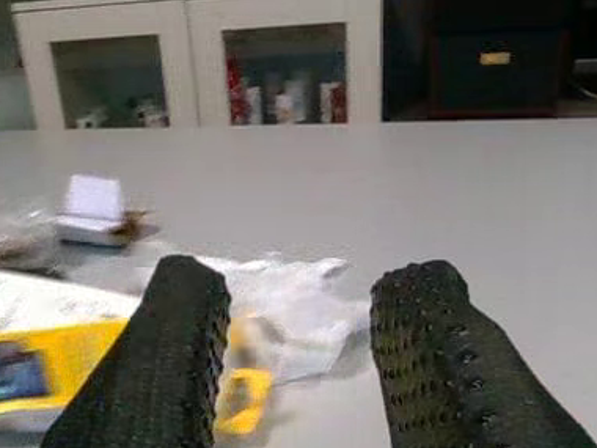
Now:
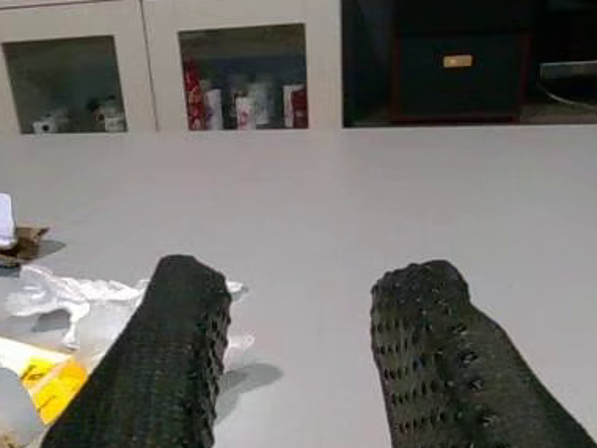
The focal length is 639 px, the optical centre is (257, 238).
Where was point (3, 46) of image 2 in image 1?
[51, 45]
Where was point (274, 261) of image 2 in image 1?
[366, 241]
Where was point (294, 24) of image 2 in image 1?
[335, 23]
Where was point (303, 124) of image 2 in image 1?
[342, 120]
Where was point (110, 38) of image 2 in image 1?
[155, 37]
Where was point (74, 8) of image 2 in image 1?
[120, 8]
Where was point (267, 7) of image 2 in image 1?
[310, 6]
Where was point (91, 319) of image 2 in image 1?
[244, 283]
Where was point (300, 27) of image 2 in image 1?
[341, 26]
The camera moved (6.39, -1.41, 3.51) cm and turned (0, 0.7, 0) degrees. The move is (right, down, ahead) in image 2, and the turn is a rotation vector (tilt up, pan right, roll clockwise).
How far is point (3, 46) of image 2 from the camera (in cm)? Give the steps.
Same point in image 1: (51, 45)
Lens distortion: small
Corrected for the turn = (51, 45) rotated by (0, -0.7, 0) degrees = (42, 44)
Shift in x = 42 − 3 = 39 px
Pixels from centre = 42 − 257 = -215 px
Depth = (focal length × move right − pixels from centre × move ahead) ÷ shift = (639 × 6.39 − (-215) × 3.51) ÷ 39 = (4083.21 − (-754.65)) ÷ 39 = 4837.86 ÷ 39 = 124.0 cm
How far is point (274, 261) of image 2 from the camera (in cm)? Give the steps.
Same point in image 1: (366, 241)
Lens distortion: small
Corrected for the turn = (366, 241) rotated by (0, -0.7, 0) degrees = (358, 241)
Shift in x = 358 − 274 = 84 px
Pixels from centre = 358 − 257 = 101 px
Depth = (focal length × move right − pixels from centre × move ahead) ÷ shift = (639 × 6.39 − 101 × 3.51) ÷ 84 = (4083.21 − 354.51) ÷ 84 = 3728.7 ÷ 84 = 44.4 cm
